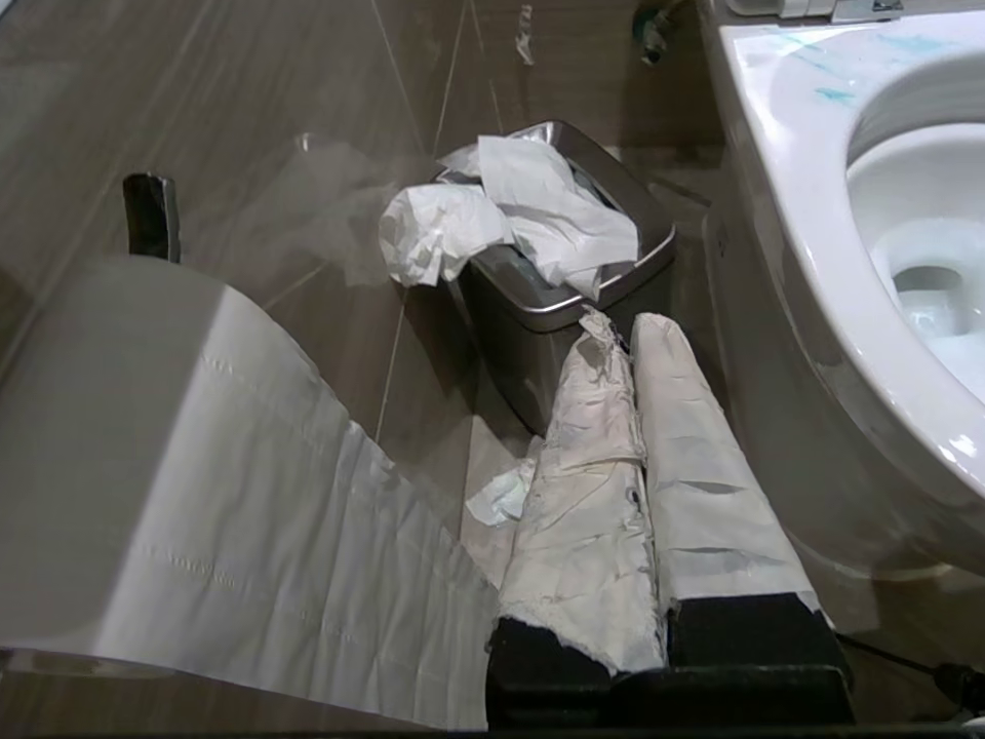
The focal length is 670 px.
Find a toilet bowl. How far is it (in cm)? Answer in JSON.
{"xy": [966, 253], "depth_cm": 61.1}
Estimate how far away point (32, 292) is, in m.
0.229
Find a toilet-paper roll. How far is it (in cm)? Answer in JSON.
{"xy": [181, 527], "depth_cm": 16.7}
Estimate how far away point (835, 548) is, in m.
0.718
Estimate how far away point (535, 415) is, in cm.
77.4
